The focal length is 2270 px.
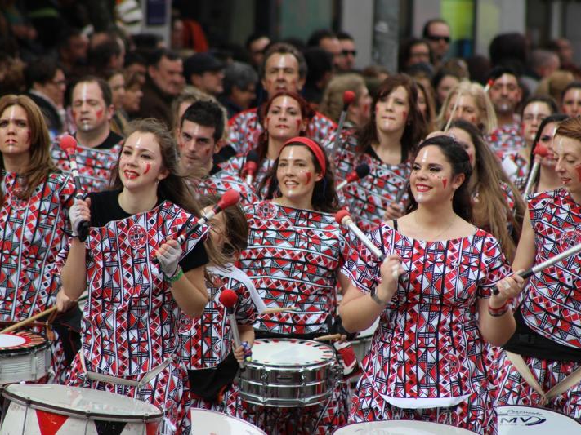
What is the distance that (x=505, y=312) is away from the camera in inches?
365

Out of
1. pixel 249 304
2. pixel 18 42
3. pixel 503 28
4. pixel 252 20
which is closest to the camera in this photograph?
pixel 249 304

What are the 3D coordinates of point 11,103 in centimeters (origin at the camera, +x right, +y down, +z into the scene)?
(-156, -64, 1267)

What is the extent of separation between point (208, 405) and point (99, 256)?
1952mm

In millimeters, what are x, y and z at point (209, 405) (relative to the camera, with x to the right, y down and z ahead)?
(-409, 950, 11453)

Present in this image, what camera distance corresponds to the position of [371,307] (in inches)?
361

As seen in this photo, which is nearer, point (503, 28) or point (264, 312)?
point (264, 312)

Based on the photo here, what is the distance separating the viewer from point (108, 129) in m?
16.1

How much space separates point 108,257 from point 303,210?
2.83 metres

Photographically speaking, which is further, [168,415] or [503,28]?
[503,28]

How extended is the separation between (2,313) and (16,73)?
710cm

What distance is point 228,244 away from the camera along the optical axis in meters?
11.8

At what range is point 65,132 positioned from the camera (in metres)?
17.7

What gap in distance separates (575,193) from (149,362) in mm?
2289

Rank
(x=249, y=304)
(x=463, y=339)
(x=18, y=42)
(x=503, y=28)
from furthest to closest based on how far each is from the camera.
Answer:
(x=503, y=28), (x=18, y=42), (x=249, y=304), (x=463, y=339)

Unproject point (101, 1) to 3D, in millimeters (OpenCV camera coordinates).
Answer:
(-2135, -2449, 25627)

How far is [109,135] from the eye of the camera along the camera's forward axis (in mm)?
16048

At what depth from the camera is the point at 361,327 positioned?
946cm

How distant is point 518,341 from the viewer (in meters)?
10.8

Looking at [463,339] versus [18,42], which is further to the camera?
[18,42]

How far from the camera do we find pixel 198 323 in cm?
1148

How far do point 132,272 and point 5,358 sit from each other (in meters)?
1.42

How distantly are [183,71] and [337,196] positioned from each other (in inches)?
355
